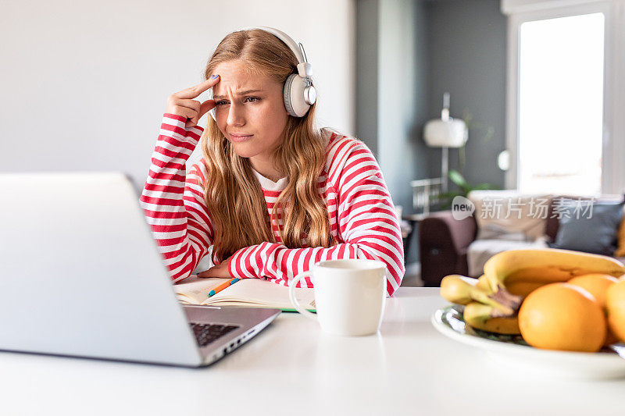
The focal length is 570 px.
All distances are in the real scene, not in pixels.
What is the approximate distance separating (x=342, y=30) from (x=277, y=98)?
310 centimetres

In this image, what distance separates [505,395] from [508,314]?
0.09m

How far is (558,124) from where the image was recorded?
465 centimetres

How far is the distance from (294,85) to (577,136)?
3.94 metres

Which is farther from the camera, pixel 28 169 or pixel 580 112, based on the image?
pixel 580 112

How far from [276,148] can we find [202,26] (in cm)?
165

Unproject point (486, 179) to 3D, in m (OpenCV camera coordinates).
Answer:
(1.56, -0.25, 5.07)

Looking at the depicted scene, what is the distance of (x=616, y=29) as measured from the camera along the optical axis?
438 cm

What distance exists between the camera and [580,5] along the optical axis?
450 centimetres

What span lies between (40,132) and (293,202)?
3.91 feet

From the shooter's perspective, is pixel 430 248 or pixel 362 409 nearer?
pixel 362 409

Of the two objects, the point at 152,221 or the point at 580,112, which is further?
the point at 580,112

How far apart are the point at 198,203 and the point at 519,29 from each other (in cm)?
419

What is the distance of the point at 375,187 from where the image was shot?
1241 millimetres

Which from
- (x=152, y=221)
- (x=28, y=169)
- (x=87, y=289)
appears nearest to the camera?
(x=87, y=289)

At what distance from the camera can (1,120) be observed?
1896 millimetres

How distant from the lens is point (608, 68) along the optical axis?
4.42 metres

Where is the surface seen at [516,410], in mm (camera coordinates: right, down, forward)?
(169, 168, 469)

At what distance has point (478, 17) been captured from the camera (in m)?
4.97

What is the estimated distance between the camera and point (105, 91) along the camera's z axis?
229 centimetres

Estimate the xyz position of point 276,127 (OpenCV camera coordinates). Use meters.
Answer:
(-0.09, -0.19, 1.33)

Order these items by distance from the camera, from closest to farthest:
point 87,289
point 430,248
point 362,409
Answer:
point 362,409 → point 87,289 → point 430,248

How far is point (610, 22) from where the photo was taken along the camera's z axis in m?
4.40
